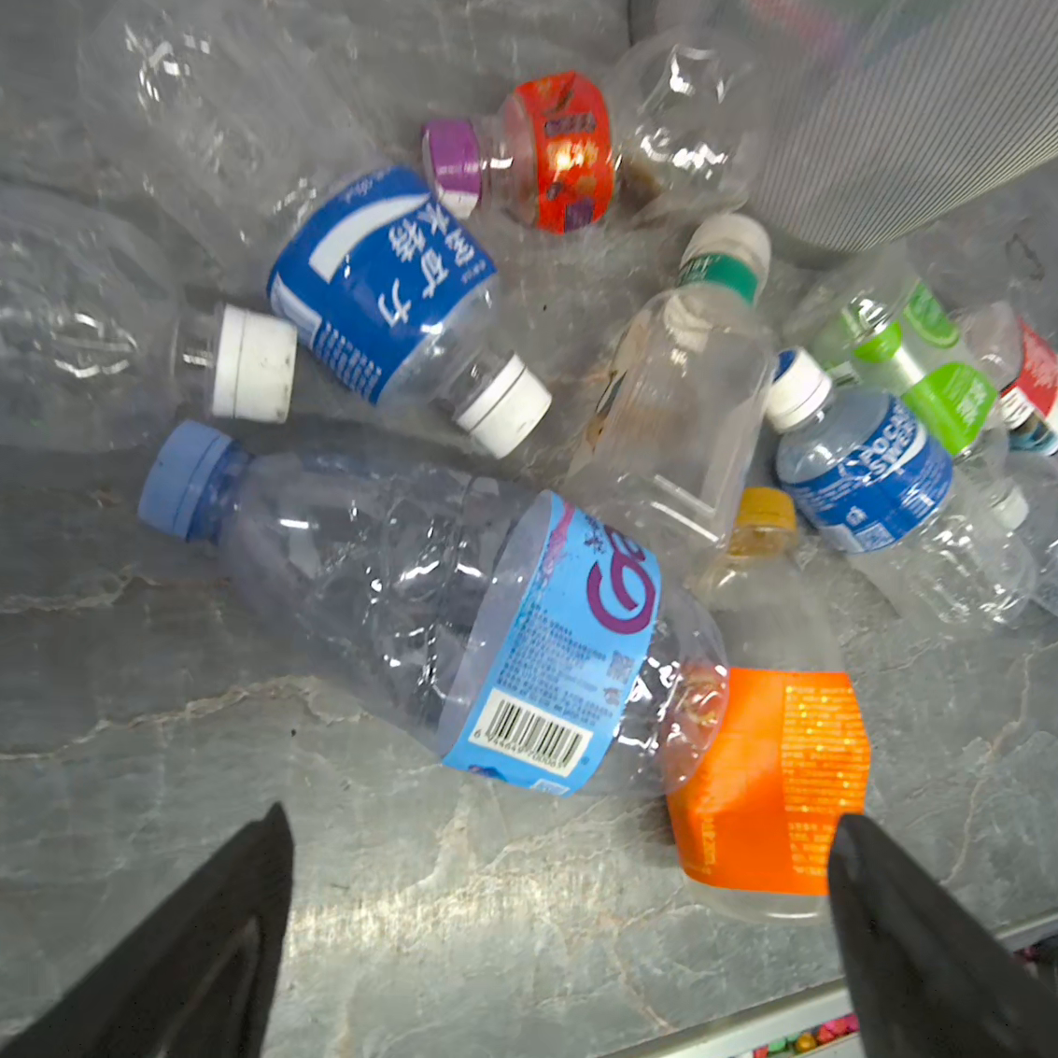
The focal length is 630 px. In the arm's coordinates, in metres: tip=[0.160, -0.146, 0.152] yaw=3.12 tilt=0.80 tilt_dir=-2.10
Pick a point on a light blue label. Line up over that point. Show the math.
Light blue label: pixel (546, 647)
Going straight down, the gripper lands at: (350, 738)
Gap right in the image ≈ 0.050 m
Gap up in the image ≈ 0.029 m
Image right, in the arm's axes = (cos(yaw), sin(yaw)) = (cos(3.12), sin(3.12)) = (-1.000, 0.022)
Image up, in the arm's axes = (-sin(yaw), cos(yaw)) = (-0.022, -1.000)
Move = gap right × image right + gap up × image up = 0.050 × (-1.000, 0.022) + 0.029 × (-0.022, -1.000) = (-0.051, -0.028) m
New position = tip + move = (0.160, -0.146) + (-0.051, -0.028) = (0.109, -0.174) m
Distance to move = √((-0.051)² + (-0.028)²) = 0.058 m
Lined up to begin with (within 0.02 m)? 0.058 ≥ 0.02, so no
